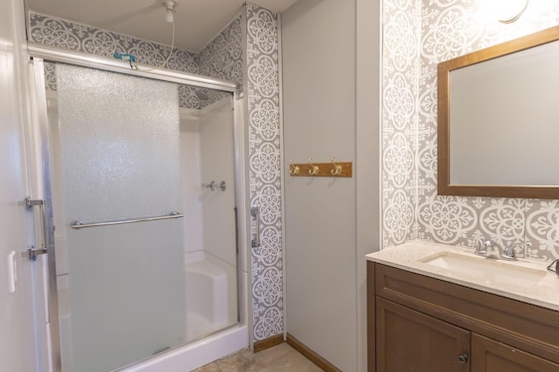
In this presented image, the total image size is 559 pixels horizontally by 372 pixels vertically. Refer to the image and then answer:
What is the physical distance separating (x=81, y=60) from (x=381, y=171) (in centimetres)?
170

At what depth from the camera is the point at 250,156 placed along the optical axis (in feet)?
6.69

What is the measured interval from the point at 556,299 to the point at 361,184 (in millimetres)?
875

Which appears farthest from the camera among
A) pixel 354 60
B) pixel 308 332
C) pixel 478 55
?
pixel 308 332

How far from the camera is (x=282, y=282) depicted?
2214 millimetres

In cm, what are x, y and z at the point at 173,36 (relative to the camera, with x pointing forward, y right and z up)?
(235, -86, 121)

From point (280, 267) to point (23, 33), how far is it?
6.54 ft

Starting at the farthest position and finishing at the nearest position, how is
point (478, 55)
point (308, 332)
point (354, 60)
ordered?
point (308, 332) → point (354, 60) → point (478, 55)

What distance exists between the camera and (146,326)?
6.06 ft

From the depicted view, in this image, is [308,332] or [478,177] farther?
[308,332]

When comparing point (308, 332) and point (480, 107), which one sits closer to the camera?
point (480, 107)

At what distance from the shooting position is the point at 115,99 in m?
1.71

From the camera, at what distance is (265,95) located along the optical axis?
2103 mm

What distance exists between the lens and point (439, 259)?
1.39 meters

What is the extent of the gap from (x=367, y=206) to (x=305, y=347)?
119cm

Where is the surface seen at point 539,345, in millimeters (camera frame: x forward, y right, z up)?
(873, 792, -487)

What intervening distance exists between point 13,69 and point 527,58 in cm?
203

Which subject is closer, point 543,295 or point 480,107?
point 543,295

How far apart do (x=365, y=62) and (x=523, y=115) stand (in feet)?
2.44

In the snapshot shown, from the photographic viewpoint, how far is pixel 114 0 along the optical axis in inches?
75.0

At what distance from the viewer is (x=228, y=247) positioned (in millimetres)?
2404

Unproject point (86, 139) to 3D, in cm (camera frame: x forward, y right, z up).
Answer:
(162, -108, 26)

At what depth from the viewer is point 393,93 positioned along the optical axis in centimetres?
151
